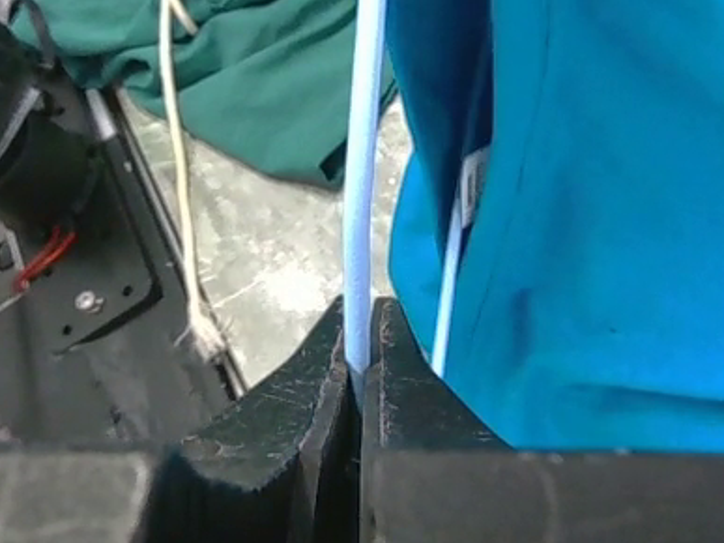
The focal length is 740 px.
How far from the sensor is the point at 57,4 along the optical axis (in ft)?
1.504

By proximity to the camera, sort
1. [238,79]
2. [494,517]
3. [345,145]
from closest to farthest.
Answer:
[494,517] → [345,145] → [238,79]

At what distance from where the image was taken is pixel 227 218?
412 millimetres

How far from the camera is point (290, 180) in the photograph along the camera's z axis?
406mm

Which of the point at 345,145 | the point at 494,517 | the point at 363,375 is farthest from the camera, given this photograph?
the point at 345,145

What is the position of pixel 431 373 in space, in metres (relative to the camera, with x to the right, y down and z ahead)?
(0.010, 0.014, 0.103)

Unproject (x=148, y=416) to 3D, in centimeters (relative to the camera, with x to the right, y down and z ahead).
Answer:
(-10.9, 7.4, 38.5)

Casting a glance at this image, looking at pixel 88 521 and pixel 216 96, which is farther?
pixel 216 96

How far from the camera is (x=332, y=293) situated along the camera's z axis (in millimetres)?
379

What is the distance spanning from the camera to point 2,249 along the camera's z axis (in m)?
0.445

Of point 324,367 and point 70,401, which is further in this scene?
point 70,401

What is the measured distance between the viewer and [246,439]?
0.080 metres

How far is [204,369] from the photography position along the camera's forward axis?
1.263ft

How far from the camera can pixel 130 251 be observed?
41.4 centimetres

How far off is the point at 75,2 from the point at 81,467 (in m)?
0.485

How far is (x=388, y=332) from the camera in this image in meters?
0.120

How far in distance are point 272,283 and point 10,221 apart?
0.154 m

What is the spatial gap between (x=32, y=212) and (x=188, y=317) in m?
0.106

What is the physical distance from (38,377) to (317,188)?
0.185 meters

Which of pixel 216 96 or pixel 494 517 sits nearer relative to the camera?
pixel 494 517

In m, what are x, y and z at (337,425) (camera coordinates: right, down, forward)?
(-0.003, 0.018, 0.088)

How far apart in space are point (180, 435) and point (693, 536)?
1.208ft
